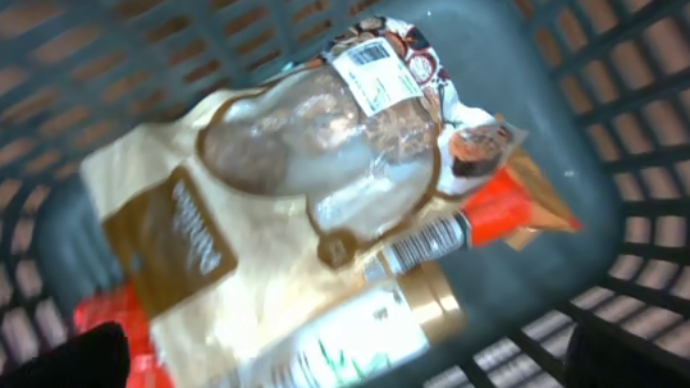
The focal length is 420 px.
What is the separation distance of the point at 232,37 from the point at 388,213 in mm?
127

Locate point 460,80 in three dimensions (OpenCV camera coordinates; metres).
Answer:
(0.080, -0.079, 0.289)

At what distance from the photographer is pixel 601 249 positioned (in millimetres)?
277

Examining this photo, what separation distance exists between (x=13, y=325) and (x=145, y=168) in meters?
0.113

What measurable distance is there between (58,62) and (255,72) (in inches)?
4.41

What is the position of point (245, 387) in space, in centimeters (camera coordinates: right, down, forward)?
(-5.6, 10.9, 23.2)

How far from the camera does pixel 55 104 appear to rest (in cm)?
19.7

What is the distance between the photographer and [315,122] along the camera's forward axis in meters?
0.242

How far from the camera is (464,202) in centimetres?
23.0

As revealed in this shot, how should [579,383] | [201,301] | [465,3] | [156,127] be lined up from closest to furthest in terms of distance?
[579,383] < [201,301] < [156,127] < [465,3]

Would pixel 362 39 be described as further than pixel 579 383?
Yes

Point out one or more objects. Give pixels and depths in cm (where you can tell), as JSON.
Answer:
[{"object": "white barcode sticker", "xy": [375, 73], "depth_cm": 24.9}, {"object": "see-through bag", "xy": [301, 160]}]

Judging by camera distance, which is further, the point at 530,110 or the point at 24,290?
the point at 530,110

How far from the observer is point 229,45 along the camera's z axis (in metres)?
0.227

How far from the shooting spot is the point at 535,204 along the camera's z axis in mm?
243

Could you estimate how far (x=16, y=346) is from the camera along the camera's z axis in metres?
0.222

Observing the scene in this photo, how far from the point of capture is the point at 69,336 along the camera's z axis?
25.7cm

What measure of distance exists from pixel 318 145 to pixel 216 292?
0.098 meters
